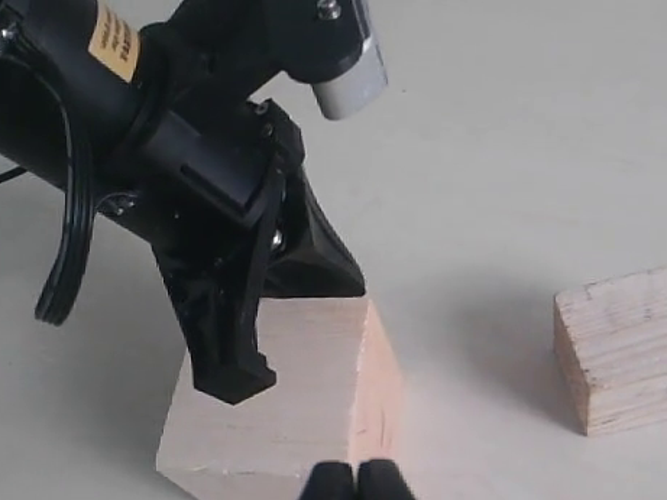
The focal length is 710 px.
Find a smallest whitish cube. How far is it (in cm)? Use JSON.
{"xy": [635, 357], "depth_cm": 29.1}
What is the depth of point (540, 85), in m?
0.451
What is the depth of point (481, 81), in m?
0.466
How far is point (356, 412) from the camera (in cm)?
27.7
